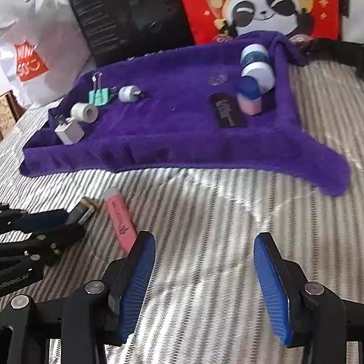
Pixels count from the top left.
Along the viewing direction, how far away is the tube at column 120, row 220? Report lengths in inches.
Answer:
I'd say 8.4 inches.
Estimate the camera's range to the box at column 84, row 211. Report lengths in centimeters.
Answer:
Its depth is about 23.6 centimeters.
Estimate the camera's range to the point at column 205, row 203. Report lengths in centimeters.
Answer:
It's 21.1 centimeters away.
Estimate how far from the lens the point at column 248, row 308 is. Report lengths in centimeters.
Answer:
14.6 centimeters, roughly.
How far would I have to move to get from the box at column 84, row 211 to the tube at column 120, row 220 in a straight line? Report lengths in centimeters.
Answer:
About 4.8 centimeters.
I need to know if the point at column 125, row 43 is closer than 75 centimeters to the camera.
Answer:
yes
